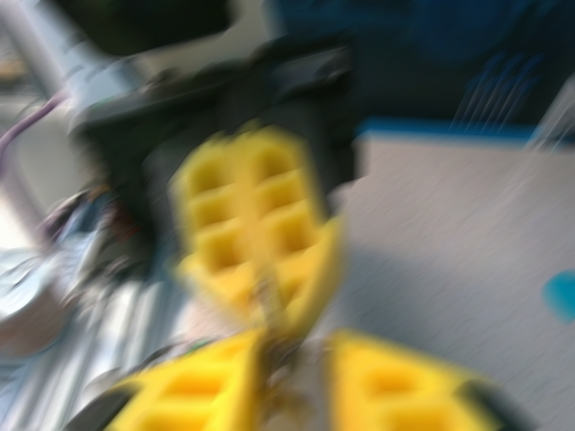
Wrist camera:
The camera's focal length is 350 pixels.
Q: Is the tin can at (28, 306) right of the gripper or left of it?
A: left
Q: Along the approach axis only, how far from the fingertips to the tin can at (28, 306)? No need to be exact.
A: 154mm
